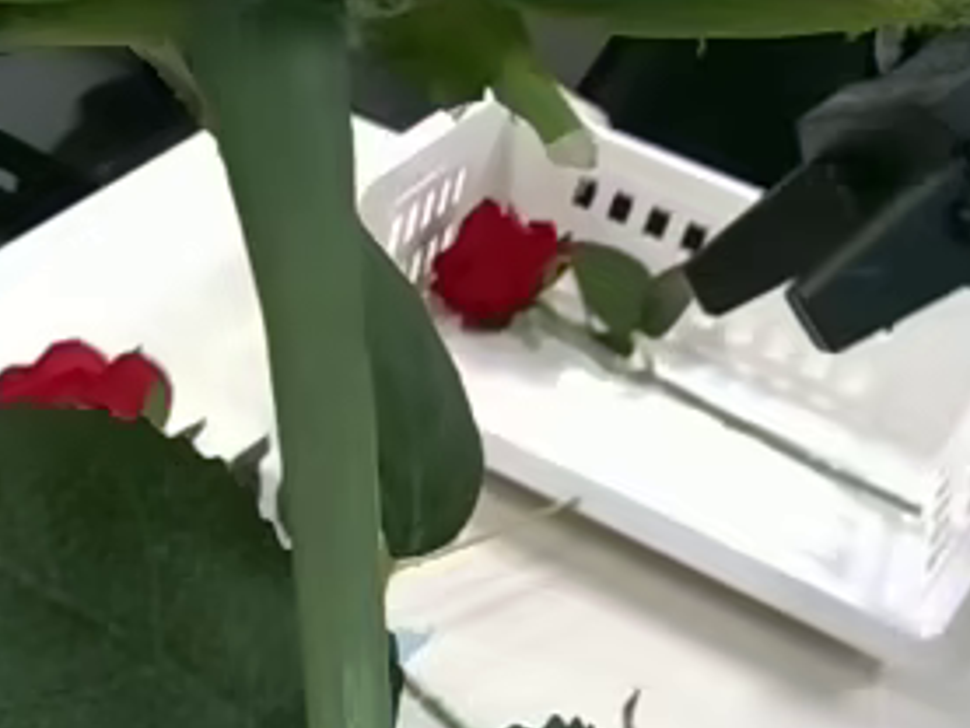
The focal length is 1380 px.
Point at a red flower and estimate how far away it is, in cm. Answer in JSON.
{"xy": [492, 267], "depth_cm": 80.1}
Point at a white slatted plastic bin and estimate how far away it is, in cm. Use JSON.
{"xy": [968, 418], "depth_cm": 81.1}
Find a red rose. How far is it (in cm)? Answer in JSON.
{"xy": [75, 376], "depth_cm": 57.6}
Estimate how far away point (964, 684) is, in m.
0.663
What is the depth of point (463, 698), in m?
0.567
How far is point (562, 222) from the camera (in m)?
0.903
